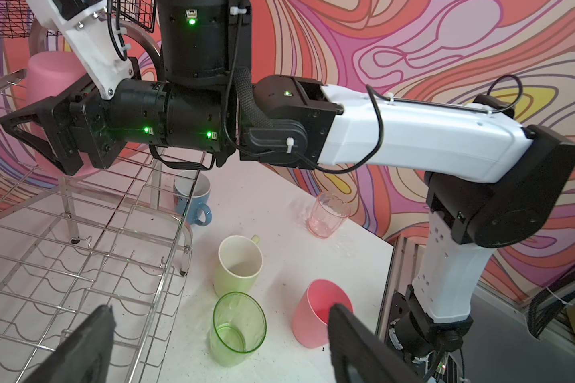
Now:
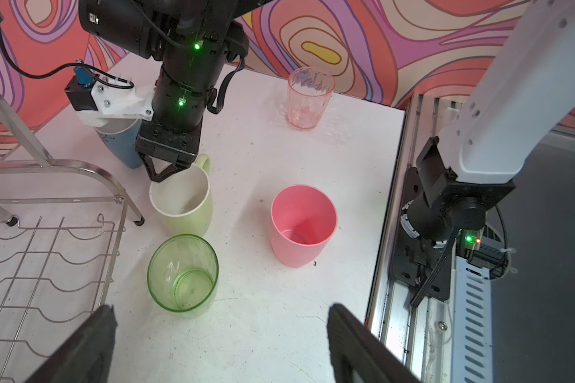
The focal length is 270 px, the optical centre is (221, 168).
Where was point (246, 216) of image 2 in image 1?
[272, 294]
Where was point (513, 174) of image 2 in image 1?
[473, 314]
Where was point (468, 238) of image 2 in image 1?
[437, 361]
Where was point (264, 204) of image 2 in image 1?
[286, 287]
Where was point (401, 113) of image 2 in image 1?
[391, 247]
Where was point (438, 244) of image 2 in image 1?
[416, 359]
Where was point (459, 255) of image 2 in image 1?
[430, 375]
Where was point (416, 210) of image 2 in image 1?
[402, 327]
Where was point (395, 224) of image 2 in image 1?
[384, 334]
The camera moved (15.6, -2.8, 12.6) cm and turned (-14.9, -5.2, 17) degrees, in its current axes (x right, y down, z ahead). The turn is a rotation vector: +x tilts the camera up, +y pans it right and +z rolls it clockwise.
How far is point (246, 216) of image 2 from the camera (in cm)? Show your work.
In image 1: (272, 294)
Lens distortion: small, but non-square pixels can throw off triangulation
Estimated depth ≈ 44.4 cm
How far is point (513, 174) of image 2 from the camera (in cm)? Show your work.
In image 1: (473, 314)
Lens distortion: small, but non-square pixels can throw off triangulation
Estimated depth ≈ 27.0 cm
